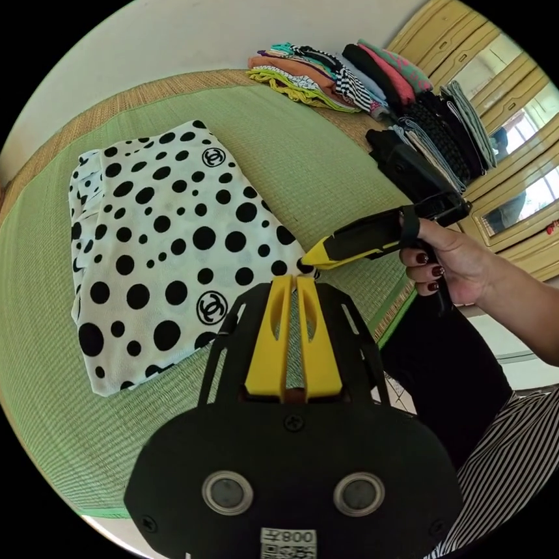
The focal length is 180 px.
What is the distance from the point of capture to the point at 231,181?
0.20m

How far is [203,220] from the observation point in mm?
188

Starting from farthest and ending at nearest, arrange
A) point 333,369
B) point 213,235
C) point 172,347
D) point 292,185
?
1. point 292,185
2. point 213,235
3. point 172,347
4. point 333,369

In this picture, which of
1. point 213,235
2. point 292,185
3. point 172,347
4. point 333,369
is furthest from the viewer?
point 292,185

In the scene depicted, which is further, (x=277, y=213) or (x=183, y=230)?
(x=277, y=213)

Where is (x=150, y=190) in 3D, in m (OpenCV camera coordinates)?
(-0.155, -0.105, 0.174)

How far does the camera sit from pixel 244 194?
206 mm

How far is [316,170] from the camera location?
0.27 m

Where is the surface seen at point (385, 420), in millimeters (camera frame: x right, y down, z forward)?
(33, 45, 41)

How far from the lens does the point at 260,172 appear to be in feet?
0.79

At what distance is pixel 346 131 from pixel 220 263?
0.51m

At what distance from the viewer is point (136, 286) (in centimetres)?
15.2

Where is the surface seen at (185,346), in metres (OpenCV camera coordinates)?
(-0.089, 0.062, 0.154)

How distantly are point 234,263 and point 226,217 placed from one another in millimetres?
56

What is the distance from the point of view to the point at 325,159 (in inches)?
11.39

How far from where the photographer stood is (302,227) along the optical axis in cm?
22.8

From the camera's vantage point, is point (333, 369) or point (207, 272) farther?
point (207, 272)

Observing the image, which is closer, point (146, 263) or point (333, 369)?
point (333, 369)

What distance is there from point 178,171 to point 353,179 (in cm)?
28.8

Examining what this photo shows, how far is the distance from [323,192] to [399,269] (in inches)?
6.83

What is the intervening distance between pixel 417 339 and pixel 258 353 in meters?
0.27

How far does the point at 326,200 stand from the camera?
0.25 m

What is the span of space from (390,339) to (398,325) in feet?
0.09
